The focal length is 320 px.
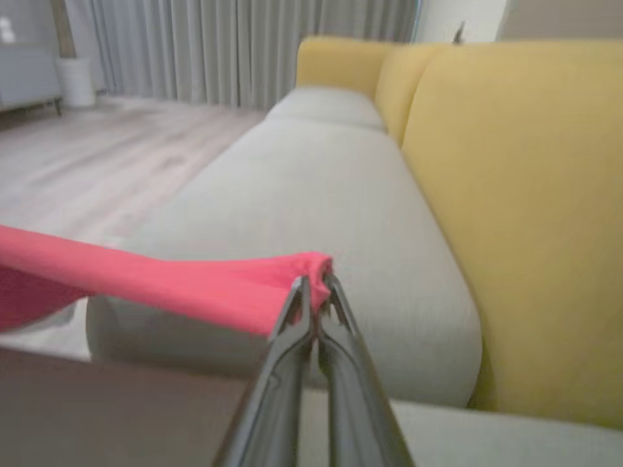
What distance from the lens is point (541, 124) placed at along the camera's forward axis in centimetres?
44.8

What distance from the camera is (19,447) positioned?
0.653 feet

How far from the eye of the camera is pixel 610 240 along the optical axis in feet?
1.013

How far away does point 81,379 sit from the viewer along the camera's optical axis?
0.844 ft

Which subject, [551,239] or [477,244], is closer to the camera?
[551,239]

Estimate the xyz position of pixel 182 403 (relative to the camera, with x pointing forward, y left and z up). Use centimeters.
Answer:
(24.0, 10.1, -13.3)

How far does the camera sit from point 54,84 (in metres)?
2.311

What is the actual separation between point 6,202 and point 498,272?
168.7 centimetres

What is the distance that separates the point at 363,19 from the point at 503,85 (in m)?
2.813

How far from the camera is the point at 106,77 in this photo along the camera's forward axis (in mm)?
3274

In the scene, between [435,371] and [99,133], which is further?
[99,133]

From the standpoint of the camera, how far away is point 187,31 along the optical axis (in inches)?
119.95

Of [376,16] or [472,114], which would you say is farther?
[376,16]

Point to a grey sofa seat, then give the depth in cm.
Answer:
(318, 195), 64.0 cm

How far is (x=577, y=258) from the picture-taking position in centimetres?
34.1

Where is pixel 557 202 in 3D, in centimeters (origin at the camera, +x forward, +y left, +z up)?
(38.6, -30.0, 3.8)

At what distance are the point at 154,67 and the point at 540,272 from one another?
3.751m

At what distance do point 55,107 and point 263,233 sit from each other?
3135 millimetres
